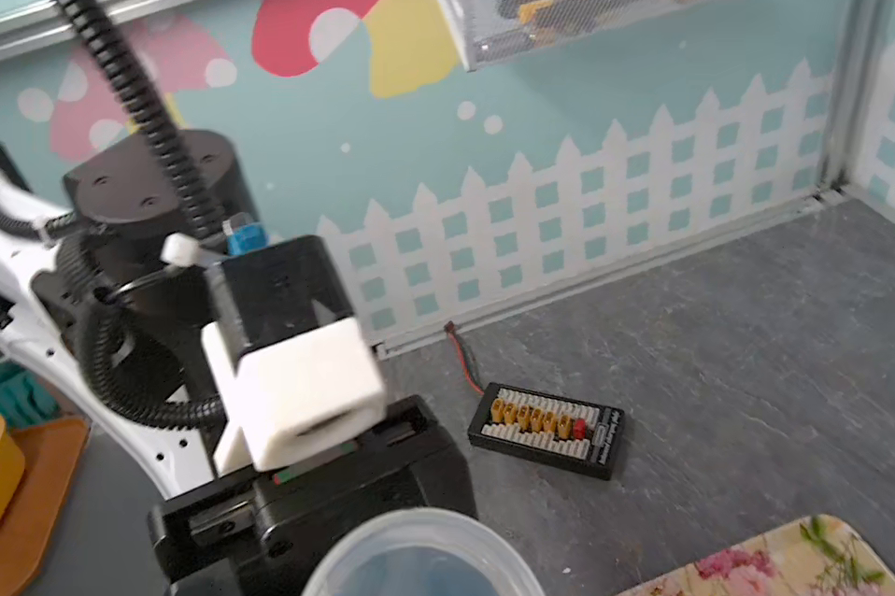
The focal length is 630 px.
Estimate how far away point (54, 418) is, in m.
0.80
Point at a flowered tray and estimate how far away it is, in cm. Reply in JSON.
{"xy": [804, 574], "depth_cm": 48.4}
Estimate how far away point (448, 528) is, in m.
0.14
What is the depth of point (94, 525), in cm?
66.8
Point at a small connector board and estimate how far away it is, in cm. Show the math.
Position in the image: (555, 431)
Opposite edges: (475, 410), (618, 445)
Span in the image = √((618 - 475)² + (445 - 410)²) = 147 px
Physical span ≈ 14.5 cm
Depth = focal length · physical span / span in the image = 630 · 14.5 / 147 = 62.1 cm
